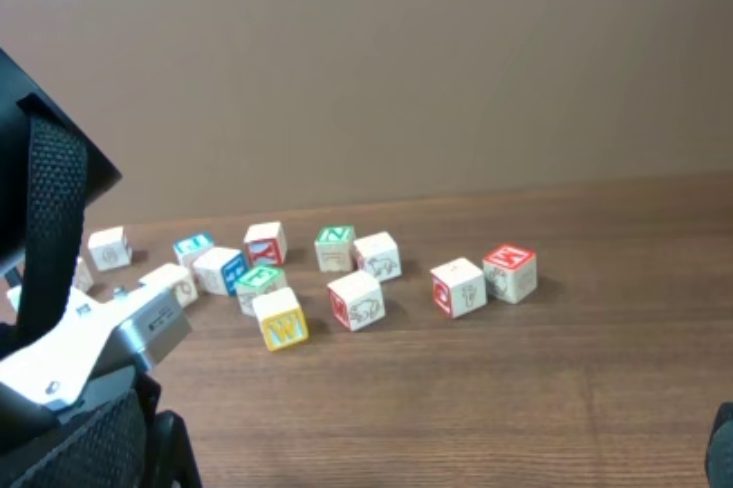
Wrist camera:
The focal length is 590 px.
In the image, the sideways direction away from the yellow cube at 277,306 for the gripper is right.
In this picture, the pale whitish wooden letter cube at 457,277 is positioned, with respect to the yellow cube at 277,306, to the right.
